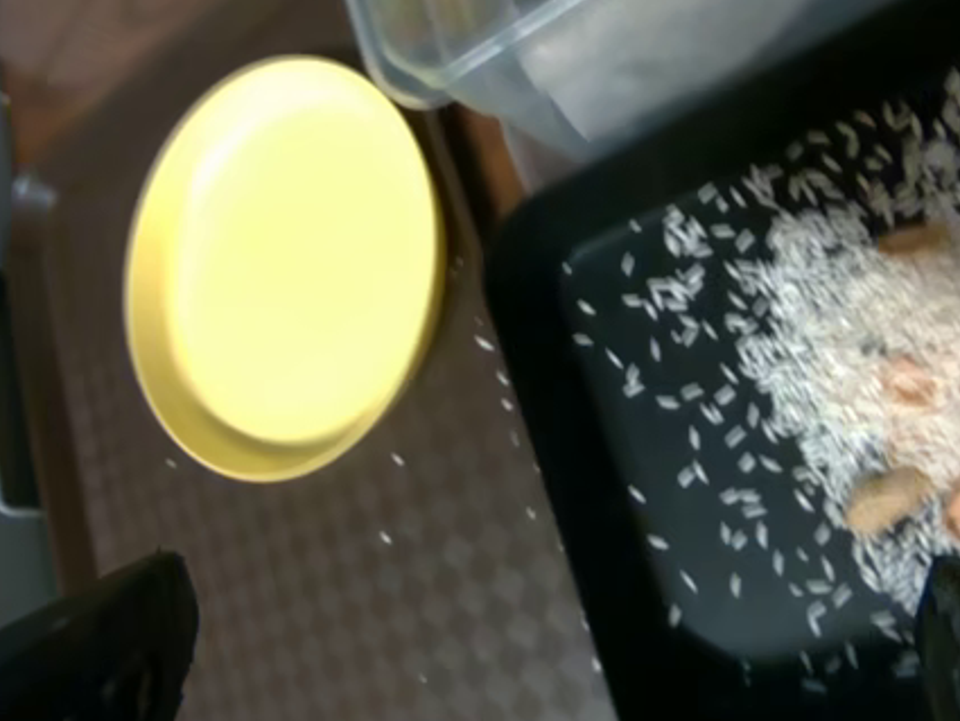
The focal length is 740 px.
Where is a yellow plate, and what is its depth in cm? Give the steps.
Position in the image: (285, 254)
Endpoints: (283, 59), (283, 478)
Size in pixels = 478 - 59 = 419 px
Real size ~ 18.3 cm
Distance = focal length * real size / size in pixels = 740 * 18.3 / 419 = 32.3 cm
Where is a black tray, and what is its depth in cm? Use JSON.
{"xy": [705, 679], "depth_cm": 24.1}
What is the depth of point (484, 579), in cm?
28.1
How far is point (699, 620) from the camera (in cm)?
24.3
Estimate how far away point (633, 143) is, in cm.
22.7
